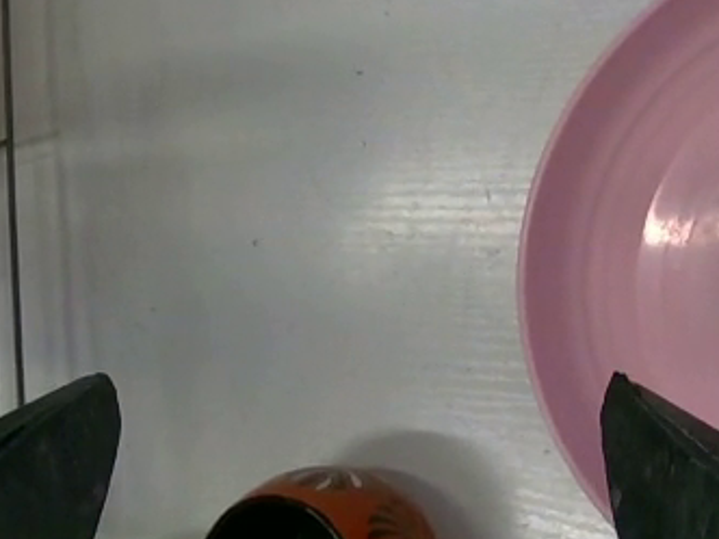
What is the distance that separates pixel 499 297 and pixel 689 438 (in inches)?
7.48

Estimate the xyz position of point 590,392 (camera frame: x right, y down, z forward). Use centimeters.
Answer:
(7.2, 3.9, 26.4)

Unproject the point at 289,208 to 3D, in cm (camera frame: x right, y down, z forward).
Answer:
(-2.8, -2.5, 35.2)

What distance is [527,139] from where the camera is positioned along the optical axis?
29.6 centimetres

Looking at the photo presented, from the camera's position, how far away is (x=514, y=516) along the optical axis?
289mm

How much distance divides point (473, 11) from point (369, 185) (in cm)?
7.4

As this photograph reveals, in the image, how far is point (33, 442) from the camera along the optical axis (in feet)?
0.382

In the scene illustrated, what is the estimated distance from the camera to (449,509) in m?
0.304

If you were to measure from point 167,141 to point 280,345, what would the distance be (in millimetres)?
113

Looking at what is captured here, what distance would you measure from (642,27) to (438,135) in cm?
8.8

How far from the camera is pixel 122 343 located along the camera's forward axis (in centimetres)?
40.2

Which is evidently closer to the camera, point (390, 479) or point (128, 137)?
point (390, 479)

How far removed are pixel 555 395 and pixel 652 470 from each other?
14.3 cm

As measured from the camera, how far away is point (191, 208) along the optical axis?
382 mm

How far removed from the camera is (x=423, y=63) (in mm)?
321

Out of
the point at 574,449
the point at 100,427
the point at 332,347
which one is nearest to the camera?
the point at 100,427

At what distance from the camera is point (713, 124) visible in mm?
256

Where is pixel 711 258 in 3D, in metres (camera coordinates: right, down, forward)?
(0.107, -0.003, 0.255)

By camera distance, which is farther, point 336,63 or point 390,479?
point 336,63

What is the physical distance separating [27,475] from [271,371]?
0.784 ft

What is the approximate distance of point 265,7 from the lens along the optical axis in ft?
1.198

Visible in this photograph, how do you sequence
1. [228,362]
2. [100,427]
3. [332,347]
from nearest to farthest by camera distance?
[100,427] < [332,347] < [228,362]

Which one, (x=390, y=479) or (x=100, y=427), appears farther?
(x=390, y=479)
